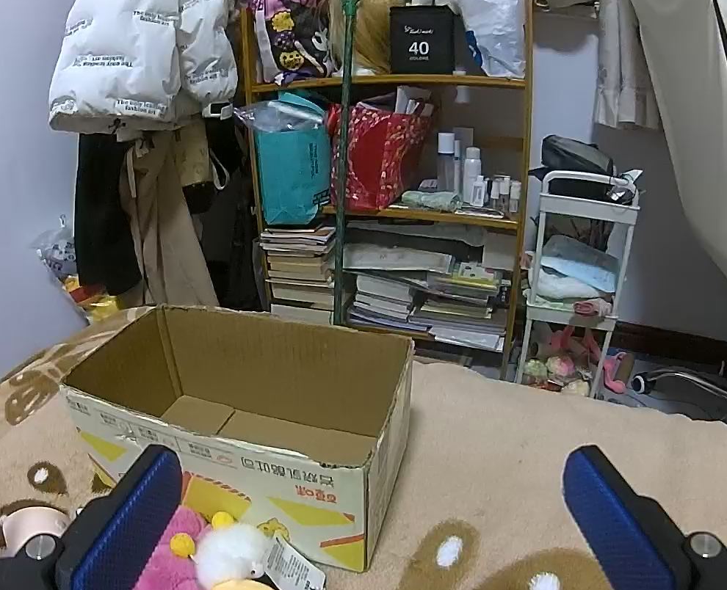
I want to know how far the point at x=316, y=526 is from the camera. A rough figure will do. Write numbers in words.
two hundred fifty-five millimetres
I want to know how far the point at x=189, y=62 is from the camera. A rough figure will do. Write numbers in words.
eight hundred ninety-seven millimetres
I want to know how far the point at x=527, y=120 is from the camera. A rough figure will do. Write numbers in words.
eight hundred fifty-two millimetres
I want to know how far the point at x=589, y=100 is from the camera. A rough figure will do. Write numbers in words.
one thousand sixteen millimetres
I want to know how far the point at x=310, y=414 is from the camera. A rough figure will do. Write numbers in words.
four hundred two millimetres
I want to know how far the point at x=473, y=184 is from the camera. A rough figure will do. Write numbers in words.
one thousand fifty-six millimetres
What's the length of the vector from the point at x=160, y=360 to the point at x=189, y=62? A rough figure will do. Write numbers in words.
eight hundred five millimetres
